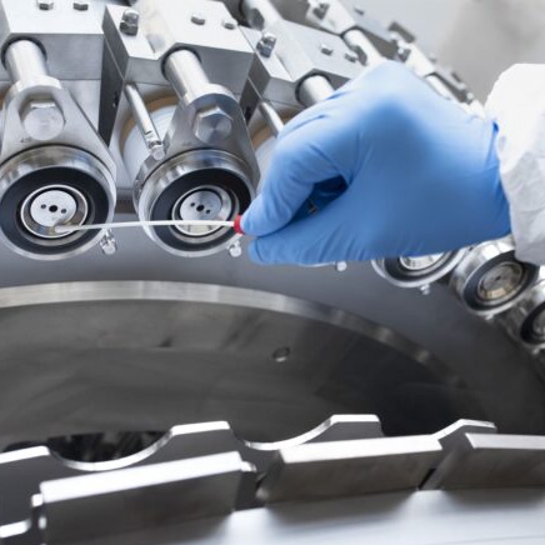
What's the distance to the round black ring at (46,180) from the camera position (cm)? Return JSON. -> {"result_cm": 68}
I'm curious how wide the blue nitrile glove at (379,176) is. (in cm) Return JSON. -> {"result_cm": 11}
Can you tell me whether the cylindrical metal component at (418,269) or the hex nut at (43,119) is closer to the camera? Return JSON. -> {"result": "hex nut"}
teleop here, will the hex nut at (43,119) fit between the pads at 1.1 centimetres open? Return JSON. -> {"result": false}
